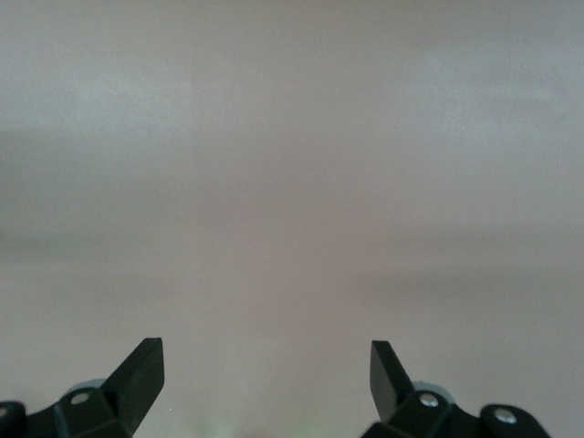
Measured in 3D, the distance from pixel [255, 29] to pixel [36, 203] is 44.4 centimetres.
Pixel [314, 408] has a depth from the camera of 63.1 centimetres.
Pixel [329, 102] lies at roughly 53.8 centimetres from the camera.
The camera is separated from pixel [547, 108] by 53.6 centimetres.
Going straight from pixel [314, 408] to pixel [547, 108] covers 62.7 centimetres.
Straight-line distance, pixel [459, 110] to pixel [56, 119]: 62.4 centimetres.
The picture puts pixel [255, 29] at a depth of 51.9 centimetres.
